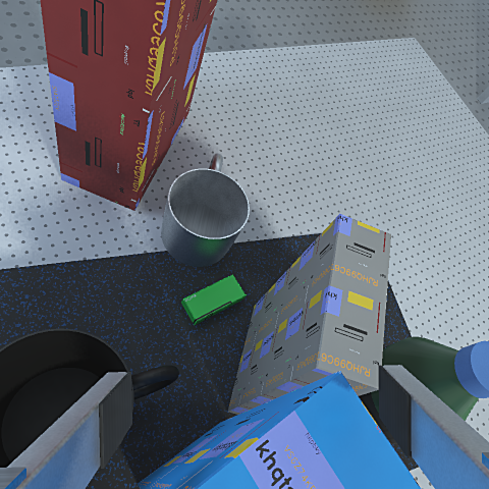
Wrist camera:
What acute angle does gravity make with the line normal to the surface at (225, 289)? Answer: approx. 0 deg
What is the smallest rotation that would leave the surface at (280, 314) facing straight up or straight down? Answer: approx. 90 deg
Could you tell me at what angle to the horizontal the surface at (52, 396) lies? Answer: approx. 0 deg
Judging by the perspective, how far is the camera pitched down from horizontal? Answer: approx. 58 deg
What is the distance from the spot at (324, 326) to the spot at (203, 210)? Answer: approx. 25 centimeters
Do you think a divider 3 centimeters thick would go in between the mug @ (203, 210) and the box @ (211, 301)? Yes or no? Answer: no
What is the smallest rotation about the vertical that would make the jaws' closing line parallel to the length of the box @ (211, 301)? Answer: approx. 32 deg
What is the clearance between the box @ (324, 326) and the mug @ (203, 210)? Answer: approx. 6 centimeters
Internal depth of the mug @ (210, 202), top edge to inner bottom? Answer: approx. 6 centimeters
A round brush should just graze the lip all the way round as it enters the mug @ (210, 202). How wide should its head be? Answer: approx. 7 centimeters
